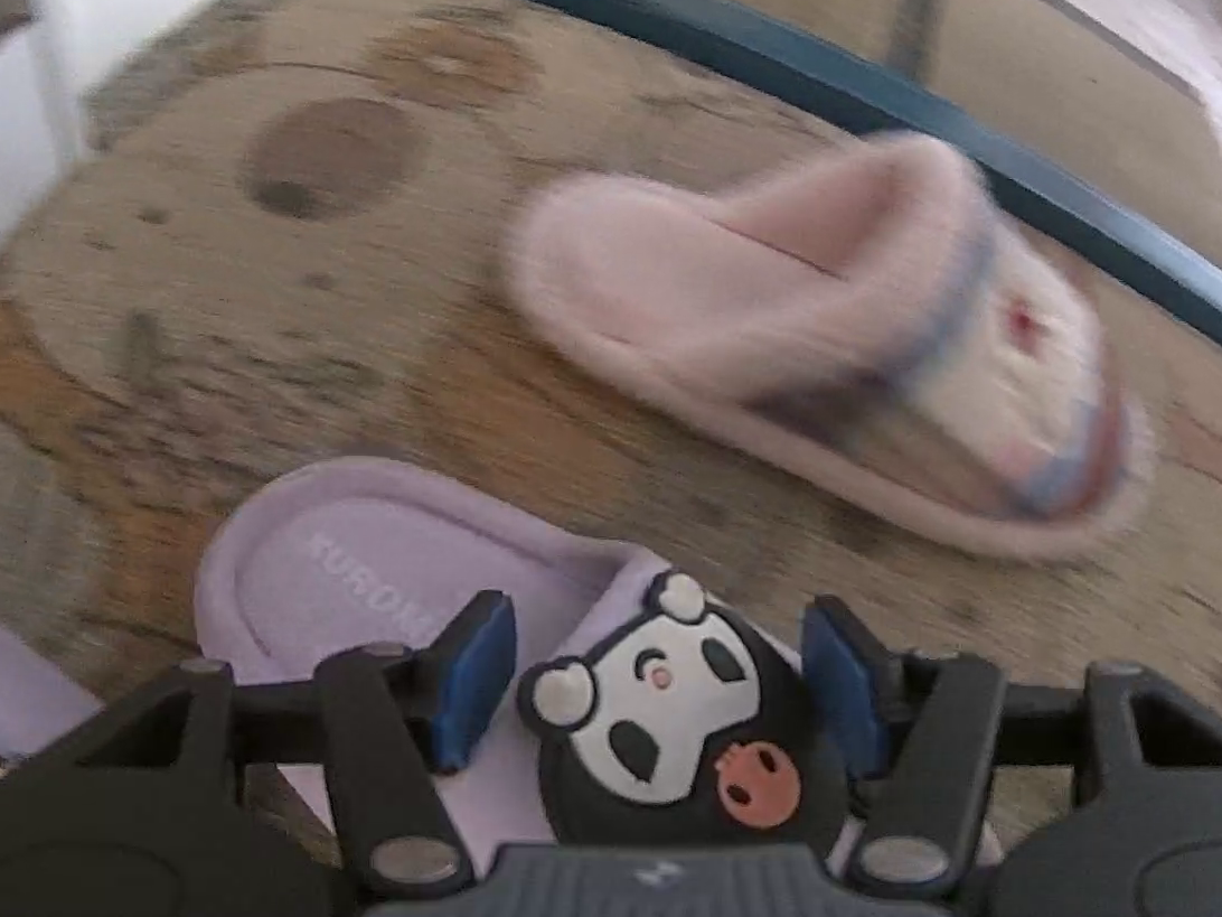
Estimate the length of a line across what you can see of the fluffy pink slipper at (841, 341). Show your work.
True span ≈ 12.6 cm
Edges: (782, 467), (937, 141)
Span in the image = √((937 - 782)² + (467 - 141)²) = 361 px
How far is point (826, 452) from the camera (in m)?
0.288
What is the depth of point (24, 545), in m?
0.212
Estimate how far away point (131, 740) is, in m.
0.075
